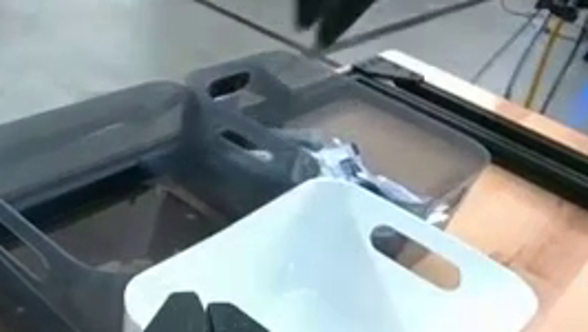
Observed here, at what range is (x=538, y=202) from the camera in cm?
69.7

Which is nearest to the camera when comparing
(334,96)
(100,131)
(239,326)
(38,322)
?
(239,326)

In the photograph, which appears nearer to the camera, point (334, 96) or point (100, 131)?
point (100, 131)

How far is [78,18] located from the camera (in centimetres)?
293.7

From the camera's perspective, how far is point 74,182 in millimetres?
458

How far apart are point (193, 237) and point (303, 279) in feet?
0.30

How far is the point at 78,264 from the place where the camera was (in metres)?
0.31

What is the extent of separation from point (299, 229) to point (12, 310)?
0.577ft

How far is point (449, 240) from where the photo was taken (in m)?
0.42

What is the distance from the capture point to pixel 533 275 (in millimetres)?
595

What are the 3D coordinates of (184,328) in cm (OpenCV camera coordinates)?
(-1.4, 2.1, 9.2)

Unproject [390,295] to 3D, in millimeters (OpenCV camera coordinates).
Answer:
(54, 76, 432)

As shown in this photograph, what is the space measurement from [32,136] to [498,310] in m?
0.28

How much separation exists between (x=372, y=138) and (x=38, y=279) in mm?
385

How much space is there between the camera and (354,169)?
1.677 ft

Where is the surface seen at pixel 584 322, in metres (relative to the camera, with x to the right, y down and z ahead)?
(0.207, 0.115, 0.565)

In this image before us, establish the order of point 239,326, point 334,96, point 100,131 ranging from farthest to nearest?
1. point 334,96
2. point 100,131
3. point 239,326

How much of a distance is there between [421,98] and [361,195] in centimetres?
34.9

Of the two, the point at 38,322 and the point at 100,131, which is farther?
the point at 100,131

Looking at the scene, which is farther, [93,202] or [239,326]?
[93,202]

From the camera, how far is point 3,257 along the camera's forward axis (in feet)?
1.11

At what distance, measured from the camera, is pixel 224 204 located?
20.10 inches

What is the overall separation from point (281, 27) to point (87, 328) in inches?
129.15
